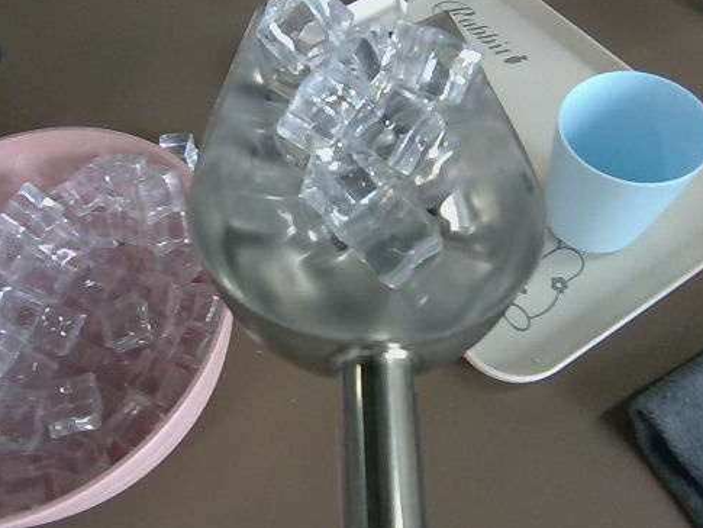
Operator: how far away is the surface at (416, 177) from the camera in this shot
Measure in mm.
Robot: The camera is 144 millimetres from the surface at (416, 177).
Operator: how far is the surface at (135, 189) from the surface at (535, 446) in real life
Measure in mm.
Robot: That's roughly 242 millimetres.
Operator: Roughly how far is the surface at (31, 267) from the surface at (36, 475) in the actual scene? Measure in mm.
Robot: Approximately 104 millimetres.
